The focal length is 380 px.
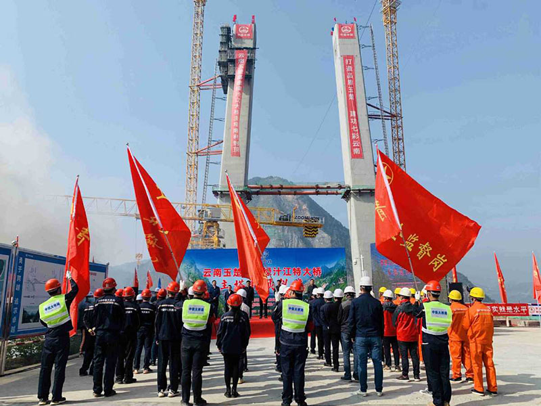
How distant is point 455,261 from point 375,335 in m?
1.95

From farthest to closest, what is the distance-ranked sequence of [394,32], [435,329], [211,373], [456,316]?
[394,32]
[211,373]
[456,316]
[435,329]

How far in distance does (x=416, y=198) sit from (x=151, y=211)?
538 cm

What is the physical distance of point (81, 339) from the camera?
11.9 meters

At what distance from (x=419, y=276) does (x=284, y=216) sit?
3529cm

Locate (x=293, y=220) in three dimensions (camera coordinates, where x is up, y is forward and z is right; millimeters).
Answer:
(-1857, 41250, 2512)

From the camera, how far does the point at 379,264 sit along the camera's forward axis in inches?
1028

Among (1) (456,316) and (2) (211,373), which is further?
(2) (211,373)

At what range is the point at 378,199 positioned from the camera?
7.16m

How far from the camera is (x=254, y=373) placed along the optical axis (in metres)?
8.43

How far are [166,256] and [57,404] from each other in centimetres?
318

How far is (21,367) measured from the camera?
924 centimetres

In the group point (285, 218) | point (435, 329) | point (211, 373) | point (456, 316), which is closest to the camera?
point (435, 329)

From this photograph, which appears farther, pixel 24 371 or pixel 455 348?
pixel 24 371

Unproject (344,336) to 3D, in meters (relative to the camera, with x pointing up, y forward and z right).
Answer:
(-2.61, 7.50, 1.45)

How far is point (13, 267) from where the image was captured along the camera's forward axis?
28.6 ft

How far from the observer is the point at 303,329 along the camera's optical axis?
19.2 ft

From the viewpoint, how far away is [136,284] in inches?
687

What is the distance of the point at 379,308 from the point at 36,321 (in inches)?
326

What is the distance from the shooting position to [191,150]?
5791 centimetres

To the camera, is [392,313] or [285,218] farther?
[285,218]

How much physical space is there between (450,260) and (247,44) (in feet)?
113

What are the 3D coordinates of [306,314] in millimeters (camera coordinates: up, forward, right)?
(-1716, 5910, 558)
